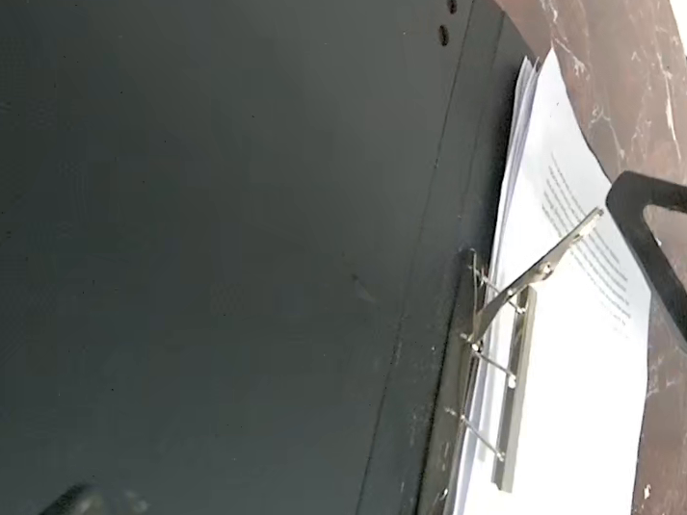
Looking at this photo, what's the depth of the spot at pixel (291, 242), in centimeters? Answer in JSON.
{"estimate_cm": 18.2}
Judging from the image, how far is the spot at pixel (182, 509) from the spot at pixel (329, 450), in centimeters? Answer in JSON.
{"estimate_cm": 4.9}
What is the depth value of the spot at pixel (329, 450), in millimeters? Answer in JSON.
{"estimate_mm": 197}
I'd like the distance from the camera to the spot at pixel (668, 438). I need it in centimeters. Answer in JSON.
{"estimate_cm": 51.3}
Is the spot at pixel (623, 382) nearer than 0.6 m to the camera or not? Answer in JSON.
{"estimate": true}
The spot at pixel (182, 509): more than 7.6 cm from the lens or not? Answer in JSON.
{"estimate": true}
